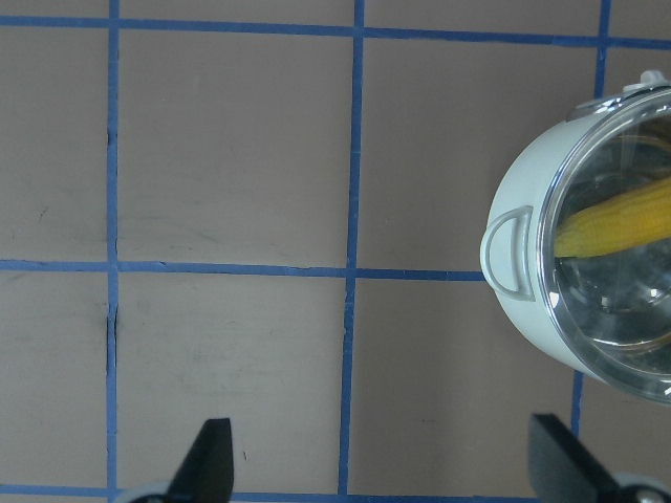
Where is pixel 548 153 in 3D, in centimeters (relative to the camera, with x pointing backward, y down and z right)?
(-38.7, -7.8, 16.7)

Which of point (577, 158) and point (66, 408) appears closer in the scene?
point (577, 158)

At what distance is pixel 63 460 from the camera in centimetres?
50.2

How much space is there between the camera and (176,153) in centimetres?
48.2

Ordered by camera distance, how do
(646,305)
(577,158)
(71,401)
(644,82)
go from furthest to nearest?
(71,401)
(646,305)
(644,82)
(577,158)

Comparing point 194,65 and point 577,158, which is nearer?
point 577,158

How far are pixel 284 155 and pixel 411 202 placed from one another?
136 mm

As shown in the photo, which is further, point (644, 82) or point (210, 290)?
point (210, 290)

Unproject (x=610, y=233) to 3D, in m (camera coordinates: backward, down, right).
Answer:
(-0.400, -0.014, 0.224)

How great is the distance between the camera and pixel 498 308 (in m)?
0.497

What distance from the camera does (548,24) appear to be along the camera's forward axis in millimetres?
478

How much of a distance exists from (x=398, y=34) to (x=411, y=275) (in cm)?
24.0

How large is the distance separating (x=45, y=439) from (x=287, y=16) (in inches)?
19.55

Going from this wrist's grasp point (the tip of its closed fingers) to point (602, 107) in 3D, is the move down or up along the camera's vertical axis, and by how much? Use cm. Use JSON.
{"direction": "up", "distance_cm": 17.0}

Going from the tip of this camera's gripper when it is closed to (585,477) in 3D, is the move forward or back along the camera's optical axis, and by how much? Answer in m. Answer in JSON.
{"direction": "back", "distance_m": 0.050}

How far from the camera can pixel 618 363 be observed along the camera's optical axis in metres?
0.374

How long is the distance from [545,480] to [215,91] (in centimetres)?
44.8

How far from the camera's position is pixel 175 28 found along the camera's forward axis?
0.474 meters

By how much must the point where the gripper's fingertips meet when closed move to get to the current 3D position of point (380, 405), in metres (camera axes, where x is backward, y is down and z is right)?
(-0.342, 0.101, 0.030)

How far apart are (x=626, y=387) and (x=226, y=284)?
0.362 meters

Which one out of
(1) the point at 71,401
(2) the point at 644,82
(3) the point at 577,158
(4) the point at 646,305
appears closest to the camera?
(3) the point at 577,158

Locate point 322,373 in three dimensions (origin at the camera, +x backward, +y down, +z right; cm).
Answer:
(-49.9, 12.7, -1.8)

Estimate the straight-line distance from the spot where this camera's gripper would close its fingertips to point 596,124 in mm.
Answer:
305

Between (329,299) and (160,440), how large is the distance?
22.9 cm

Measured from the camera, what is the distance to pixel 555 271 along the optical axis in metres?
0.365

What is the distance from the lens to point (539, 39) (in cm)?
47.9

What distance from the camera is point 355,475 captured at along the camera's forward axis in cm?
50.7
